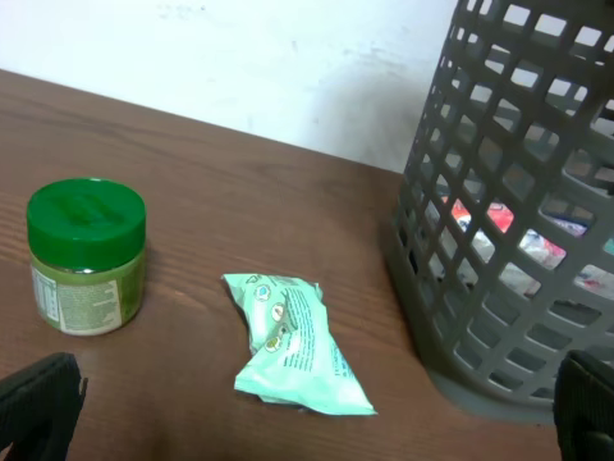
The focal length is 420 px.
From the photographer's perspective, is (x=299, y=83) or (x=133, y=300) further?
(x=299, y=83)

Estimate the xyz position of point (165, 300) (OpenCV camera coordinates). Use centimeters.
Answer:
(-10.6, 5.2, 30.6)

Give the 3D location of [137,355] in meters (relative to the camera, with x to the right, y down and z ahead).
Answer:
(-0.110, 0.081, 0.261)

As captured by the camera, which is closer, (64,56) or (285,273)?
(285,273)

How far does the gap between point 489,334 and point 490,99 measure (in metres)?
0.14

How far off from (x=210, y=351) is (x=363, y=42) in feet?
1.42

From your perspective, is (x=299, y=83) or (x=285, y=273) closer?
(x=285, y=273)

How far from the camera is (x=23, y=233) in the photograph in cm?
31.8

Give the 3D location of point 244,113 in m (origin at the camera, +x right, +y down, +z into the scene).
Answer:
(-0.089, -0.167, 0.588)

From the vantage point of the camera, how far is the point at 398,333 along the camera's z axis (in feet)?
1.15

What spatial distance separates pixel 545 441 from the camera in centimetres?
8.4

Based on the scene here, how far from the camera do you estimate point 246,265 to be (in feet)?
1.19

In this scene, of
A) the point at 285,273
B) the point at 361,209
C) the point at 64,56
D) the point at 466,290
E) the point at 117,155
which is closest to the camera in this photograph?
the point at 466,290

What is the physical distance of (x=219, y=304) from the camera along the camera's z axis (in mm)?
319

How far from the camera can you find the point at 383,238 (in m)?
0.46

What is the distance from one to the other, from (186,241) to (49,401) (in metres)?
0.30

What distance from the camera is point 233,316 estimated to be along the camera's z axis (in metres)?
0.31

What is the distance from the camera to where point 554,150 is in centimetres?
20.0

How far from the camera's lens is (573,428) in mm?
83

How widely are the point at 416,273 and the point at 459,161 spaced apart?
95 mm

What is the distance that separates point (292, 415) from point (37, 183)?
0.31 m

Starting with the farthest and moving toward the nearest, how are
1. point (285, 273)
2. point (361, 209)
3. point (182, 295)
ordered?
point (361, 209) → point (285, 273) → point (182, 295)
